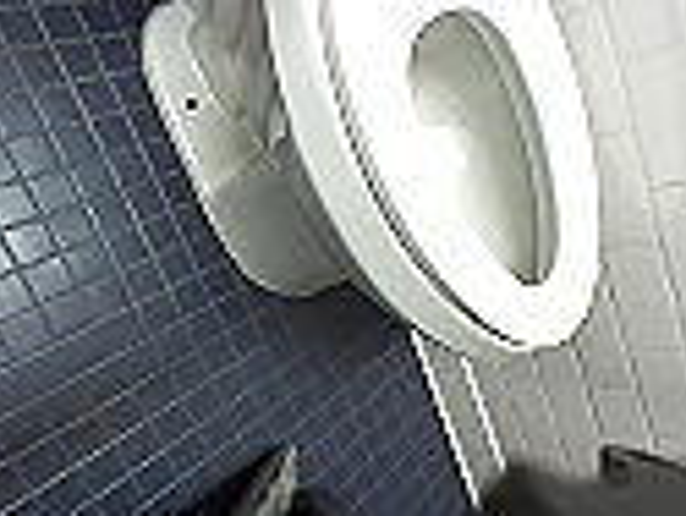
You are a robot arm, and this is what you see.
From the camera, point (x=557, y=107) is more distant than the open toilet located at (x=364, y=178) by 18.1 centimetres.
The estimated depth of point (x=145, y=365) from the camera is 70.9 centimetres.
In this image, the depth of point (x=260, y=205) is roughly 70.8 centimetres.
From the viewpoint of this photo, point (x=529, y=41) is 57.0 centimetres away.
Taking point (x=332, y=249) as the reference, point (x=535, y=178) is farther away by 13.0 centimetres.
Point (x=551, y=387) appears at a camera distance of 83.4 centimetres.
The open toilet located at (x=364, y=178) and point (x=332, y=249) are 11.0 centimetres apart.
